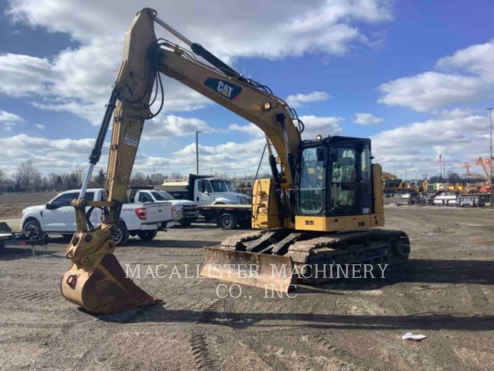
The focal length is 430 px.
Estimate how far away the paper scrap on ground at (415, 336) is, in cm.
546.1
